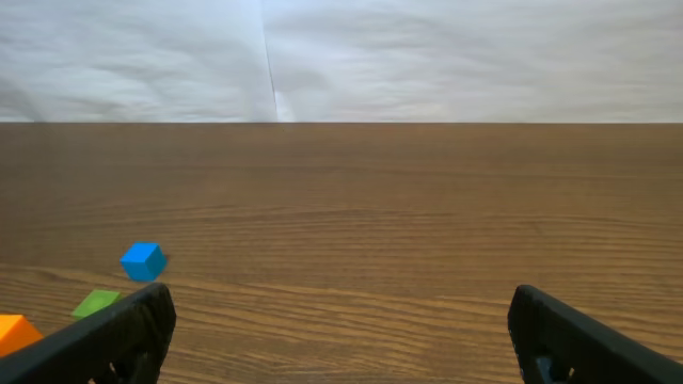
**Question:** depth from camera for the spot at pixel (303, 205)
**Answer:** 0.435m

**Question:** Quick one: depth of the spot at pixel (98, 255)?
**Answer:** 0.381m

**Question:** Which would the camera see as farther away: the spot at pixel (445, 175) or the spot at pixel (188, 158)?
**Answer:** the spot at pixel (188, 158)

